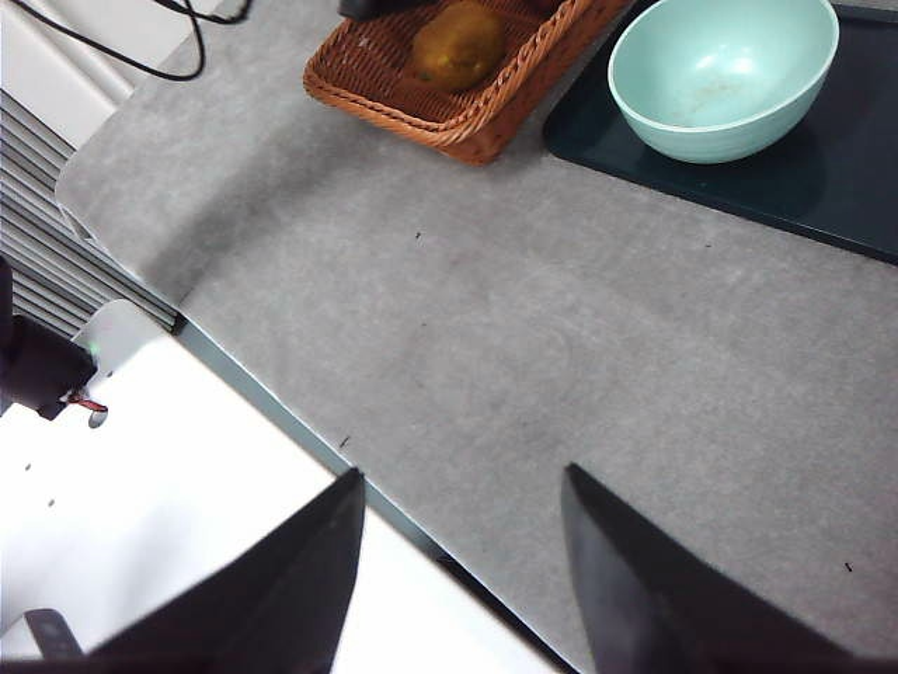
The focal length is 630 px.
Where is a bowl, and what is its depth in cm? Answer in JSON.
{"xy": [712, 77], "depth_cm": 40.8}
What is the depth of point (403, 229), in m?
0.47
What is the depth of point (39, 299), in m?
1.45
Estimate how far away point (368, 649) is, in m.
0.33
